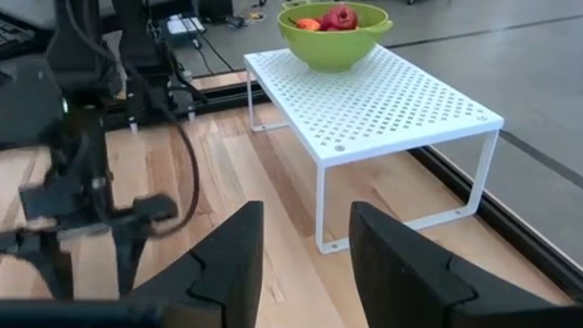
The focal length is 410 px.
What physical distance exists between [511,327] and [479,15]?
509.3 centimetres

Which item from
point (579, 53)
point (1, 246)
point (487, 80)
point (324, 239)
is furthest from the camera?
point (579, 53)

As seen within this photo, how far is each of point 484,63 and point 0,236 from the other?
3612mm

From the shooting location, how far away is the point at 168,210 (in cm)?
39.1

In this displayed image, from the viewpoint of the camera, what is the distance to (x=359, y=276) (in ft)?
0.316

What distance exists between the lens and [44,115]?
0.335 meters

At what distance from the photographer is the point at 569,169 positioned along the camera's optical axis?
85.90 inches

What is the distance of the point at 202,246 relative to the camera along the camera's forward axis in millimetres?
76

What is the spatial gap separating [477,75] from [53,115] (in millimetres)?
3333

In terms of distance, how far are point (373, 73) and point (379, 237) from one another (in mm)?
516

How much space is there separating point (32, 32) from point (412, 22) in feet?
13.453

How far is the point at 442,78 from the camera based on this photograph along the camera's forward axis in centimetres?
312.2

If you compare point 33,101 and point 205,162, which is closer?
point 33,101

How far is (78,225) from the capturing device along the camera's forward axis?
1.279 feet

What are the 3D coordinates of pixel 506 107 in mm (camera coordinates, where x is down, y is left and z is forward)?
(-373, -1419, 2745)

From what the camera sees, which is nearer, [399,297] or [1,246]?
[399,297]

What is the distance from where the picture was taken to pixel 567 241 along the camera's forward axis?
5.821ft

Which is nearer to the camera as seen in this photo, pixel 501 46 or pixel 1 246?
pixel 1 246

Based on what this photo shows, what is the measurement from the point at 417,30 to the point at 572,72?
142.4 cm

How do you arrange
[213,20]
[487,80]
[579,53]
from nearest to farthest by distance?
[487,80], [579,53], [213,20]

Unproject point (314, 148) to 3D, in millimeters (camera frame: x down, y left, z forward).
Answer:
(-16, -22, 418)

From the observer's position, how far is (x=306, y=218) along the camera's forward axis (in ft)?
1.744

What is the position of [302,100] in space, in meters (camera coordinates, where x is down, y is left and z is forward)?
(-0.080, -0.013, 0.511)
